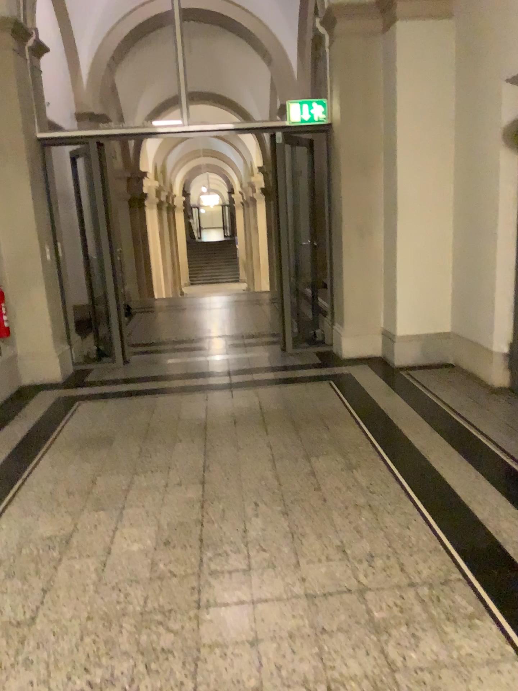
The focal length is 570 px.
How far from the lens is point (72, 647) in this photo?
6.34 feet

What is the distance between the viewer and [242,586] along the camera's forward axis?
2.20 metres

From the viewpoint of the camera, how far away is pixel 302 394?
14.8ft

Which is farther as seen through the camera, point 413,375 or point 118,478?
point 413,375

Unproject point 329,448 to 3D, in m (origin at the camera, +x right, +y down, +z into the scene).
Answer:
(0.42, 0.63, 3.45)

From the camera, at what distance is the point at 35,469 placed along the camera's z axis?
11.1 feet

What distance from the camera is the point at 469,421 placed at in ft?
12.2

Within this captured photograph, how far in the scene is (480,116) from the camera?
4176mm

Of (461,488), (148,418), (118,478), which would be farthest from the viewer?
(148,418)

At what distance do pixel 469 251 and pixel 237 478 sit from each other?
8.71 ft

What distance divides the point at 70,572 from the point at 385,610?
127cm

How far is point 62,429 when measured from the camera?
403 cm

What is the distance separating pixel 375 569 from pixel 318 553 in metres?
0.25

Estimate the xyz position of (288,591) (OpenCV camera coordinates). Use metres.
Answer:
(0.11, 0.93, 2.16)

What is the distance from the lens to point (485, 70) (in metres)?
4.06

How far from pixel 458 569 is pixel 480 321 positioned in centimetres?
262

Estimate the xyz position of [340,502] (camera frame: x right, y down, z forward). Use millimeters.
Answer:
(390, 774, 2797)

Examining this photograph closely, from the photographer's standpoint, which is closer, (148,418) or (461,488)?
(461,488)

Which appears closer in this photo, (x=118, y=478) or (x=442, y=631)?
(x=442, y=631)

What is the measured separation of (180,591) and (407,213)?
3781 mm

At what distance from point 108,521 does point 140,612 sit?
0.72 m

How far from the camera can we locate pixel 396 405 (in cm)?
412

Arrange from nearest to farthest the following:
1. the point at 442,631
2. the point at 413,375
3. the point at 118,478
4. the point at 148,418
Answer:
the point at 442,631 → the point at 118,478 → the point at 148,418 → the point at 413,375
